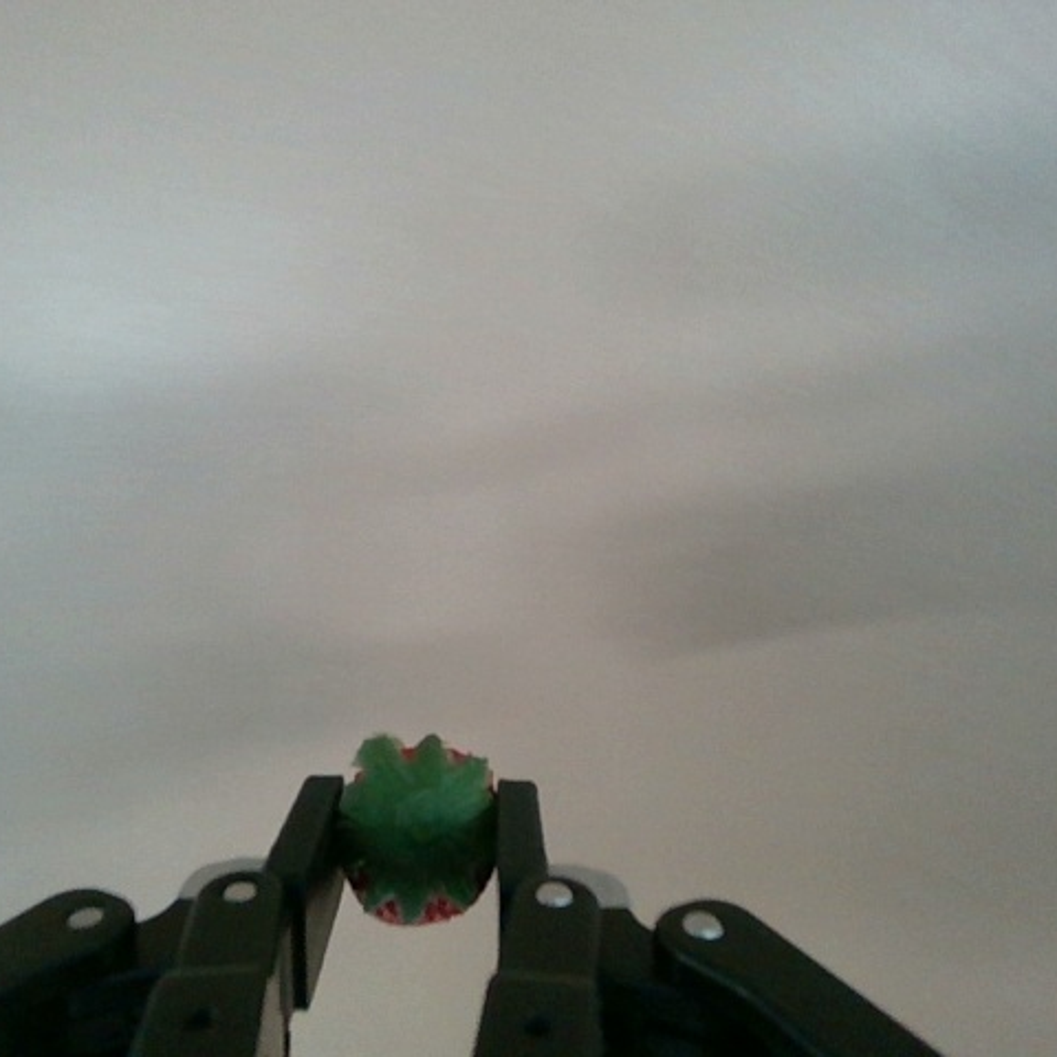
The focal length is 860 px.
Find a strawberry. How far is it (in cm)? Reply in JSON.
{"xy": [415, 837], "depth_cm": 14.0}
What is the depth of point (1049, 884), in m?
0.277
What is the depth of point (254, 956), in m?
0.100
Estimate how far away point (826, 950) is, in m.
0.292
